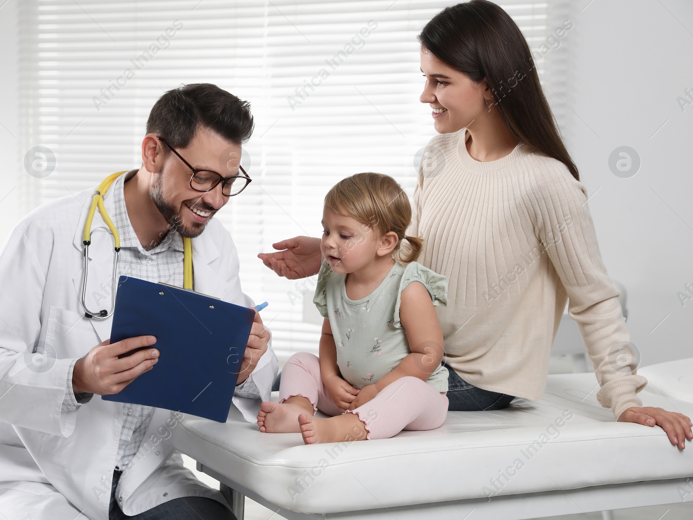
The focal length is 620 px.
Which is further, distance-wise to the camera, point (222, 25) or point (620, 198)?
point (222, 25)

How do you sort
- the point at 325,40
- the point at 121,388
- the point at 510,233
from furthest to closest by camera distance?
the point at 325,40 > the point at 510,233 > the point at 121,388

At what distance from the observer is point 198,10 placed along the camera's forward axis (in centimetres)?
335

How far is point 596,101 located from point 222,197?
2146mm

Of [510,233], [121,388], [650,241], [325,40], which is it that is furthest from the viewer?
[325,40]

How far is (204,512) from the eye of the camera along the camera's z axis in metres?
1.32

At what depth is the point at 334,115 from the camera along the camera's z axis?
3.23 meters

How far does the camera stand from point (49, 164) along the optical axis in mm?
3539

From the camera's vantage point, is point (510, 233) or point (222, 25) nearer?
point (510, 233)

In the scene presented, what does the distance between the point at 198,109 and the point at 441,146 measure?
67 cm

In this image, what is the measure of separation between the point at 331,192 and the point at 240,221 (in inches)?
81.9

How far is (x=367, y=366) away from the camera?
1368 millimetres

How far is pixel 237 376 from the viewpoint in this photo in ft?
3.90

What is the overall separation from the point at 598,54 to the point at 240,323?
244 cm

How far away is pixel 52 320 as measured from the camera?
4.07ft

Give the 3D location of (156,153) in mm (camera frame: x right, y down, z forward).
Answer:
(-413, -232, 1350)

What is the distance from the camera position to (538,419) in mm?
1395

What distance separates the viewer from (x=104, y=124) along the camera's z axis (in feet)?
11.3

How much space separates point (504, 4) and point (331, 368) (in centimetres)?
227

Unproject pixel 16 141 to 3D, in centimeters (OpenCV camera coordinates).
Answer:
(-187, -67, 350)

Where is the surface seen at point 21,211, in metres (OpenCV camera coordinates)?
(-1.86, -0.28, 3.53)

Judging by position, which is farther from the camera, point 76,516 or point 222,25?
point 222,25

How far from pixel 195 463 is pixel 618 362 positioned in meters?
1.96
